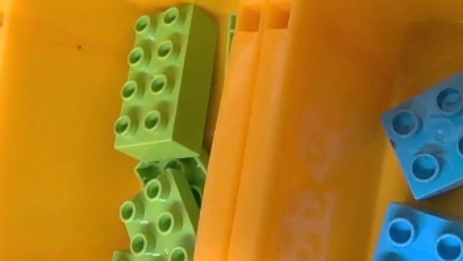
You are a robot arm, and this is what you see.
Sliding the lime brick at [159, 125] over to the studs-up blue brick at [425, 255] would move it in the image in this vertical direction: down.
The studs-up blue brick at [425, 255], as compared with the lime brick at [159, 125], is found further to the right in the image.
